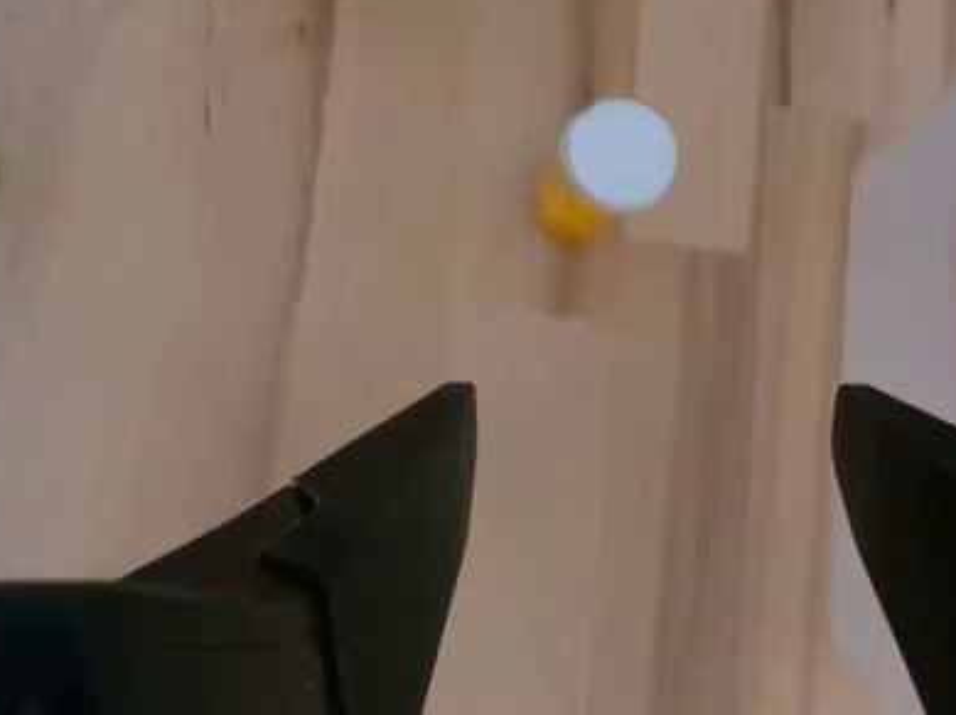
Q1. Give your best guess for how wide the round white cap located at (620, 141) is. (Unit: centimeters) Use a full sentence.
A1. The breadth of the round white cap located at (620, 141) is about 2.7 centimeters.

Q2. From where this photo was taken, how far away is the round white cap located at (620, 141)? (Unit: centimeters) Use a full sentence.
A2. From the lens, the round white cap located at (620, 141) is about 18.8 centimeters away.

